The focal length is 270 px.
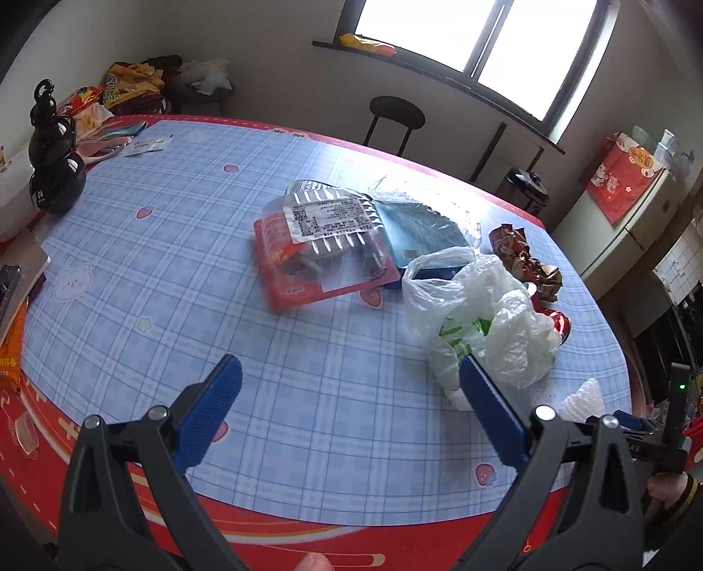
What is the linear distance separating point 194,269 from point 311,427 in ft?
0.660

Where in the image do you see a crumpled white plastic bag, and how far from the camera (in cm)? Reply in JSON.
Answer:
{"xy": [483, 316], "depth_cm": 26.2}

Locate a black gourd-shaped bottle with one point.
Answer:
(55,162)

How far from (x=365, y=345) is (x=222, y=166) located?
369 mm

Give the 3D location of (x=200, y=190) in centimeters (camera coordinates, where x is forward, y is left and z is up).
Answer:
(33.9, 22.4, 13.6)

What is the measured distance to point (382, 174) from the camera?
0.497 m

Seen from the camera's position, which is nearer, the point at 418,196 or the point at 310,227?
the point at 310,227

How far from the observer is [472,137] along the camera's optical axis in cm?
123.4

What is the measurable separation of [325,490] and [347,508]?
0.025 m

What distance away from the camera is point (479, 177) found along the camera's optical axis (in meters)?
1.434

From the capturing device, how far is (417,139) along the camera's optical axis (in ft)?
4.131

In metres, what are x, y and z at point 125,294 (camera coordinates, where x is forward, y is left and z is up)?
(0.213, 0.241, -0.013)

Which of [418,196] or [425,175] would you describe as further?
[425,175]

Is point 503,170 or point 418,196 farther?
point 503,170

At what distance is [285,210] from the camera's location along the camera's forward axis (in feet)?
0.857

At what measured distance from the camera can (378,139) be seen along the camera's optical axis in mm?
1256

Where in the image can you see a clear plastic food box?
[326,242]

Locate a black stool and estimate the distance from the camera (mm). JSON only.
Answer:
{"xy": [395, 118], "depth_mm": 1015}

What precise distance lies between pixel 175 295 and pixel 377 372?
218mm

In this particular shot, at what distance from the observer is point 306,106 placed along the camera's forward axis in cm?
109.4

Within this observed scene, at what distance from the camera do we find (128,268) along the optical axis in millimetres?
230

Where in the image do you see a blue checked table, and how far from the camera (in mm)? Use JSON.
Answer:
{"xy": [175, 282], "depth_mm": 243}
